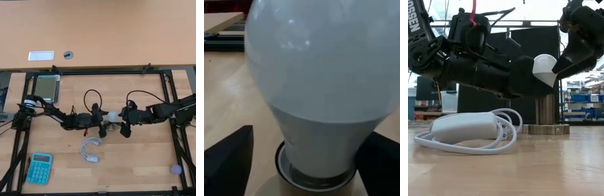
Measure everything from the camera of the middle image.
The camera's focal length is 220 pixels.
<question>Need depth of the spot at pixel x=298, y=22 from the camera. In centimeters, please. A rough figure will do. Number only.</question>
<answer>6</answer>
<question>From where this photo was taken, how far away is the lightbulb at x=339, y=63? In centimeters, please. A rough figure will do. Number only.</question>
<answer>6</answer>
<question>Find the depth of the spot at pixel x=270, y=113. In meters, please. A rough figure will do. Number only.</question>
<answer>0.27</answer>
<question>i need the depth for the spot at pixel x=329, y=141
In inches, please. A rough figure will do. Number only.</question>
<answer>3</answer>
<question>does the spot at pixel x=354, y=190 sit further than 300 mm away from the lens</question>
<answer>no</answer>
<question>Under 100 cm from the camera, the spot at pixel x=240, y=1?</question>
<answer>no</answer>
